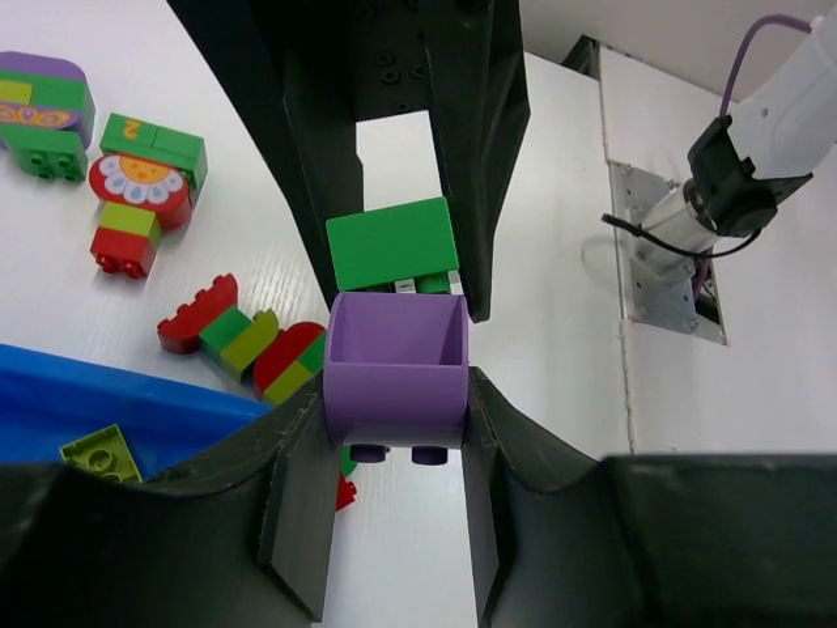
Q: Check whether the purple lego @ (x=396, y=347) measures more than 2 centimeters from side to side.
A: Yes
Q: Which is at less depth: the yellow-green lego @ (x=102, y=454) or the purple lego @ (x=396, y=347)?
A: The purple lego
